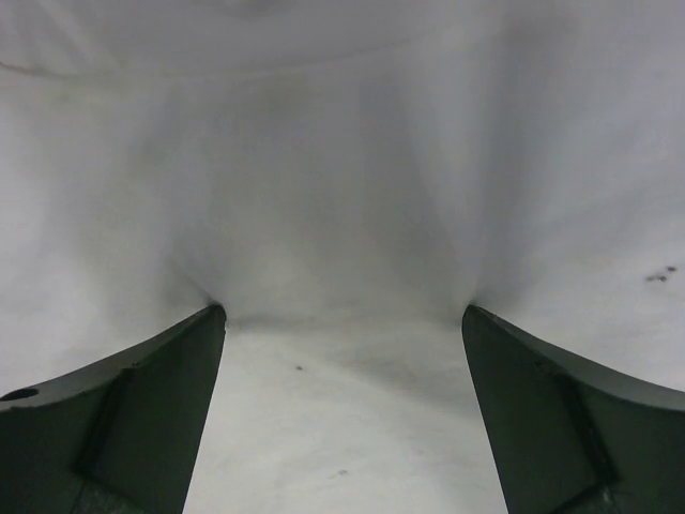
Looking through the camera, the spot at pixel (600, 152) is about 12.0 centimetres away.
The camera sees the spot at pixel (71, 267) at a depth of 13.9 centimetres.
The segment joining the spot at pixel (125, 406) and the spot at pixel (572, 193) has a length of 13.1 centimetres.
The vector from the spot at pixel (349, 287) to the spot at pixel (600, 152) has a length of 8.7 centimetres.
The camera's distance to the spot at pixel (93, 172) comes out to 12.1 centimetres.
The actual distance between the spot at pixel (93, 172) and the spot at pixel (223, 339) is close to 6.8 centimetres.
The distance between the lens and the spot at pixel (349, 287) is 14.6 centimetres.
Checking the spot at pixel (572, 193) against the spot at pixel (125, 406), the one with less depth is the spot at pixel (125, 406).
